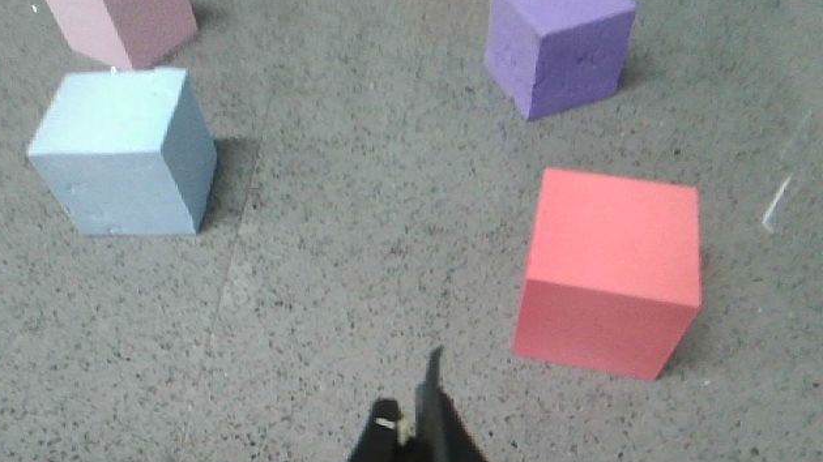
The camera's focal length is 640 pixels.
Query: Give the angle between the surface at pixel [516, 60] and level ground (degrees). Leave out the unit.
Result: 89
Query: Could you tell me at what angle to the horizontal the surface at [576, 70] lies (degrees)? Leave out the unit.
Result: 89
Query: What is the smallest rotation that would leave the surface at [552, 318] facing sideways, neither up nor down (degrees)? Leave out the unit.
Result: 1
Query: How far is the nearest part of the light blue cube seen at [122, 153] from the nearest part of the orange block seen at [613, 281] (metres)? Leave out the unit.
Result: 0.167
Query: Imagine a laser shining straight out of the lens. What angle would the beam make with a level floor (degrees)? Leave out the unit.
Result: 50
